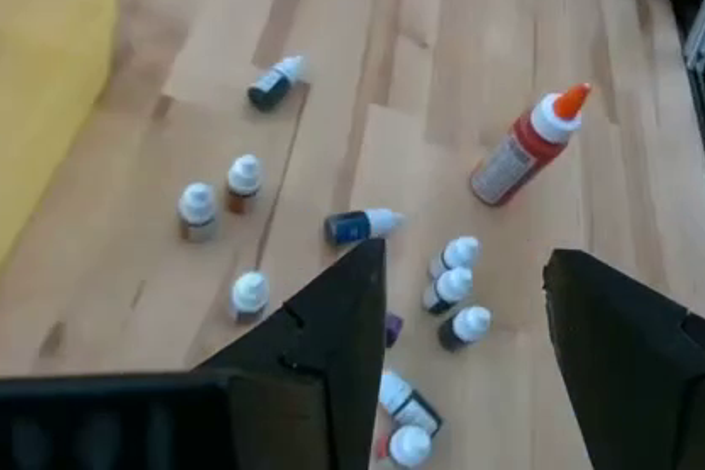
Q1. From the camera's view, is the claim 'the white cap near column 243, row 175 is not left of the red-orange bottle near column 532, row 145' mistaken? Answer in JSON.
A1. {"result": "yes"}

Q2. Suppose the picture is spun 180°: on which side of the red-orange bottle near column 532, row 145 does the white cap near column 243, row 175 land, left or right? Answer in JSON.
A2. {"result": "right"}

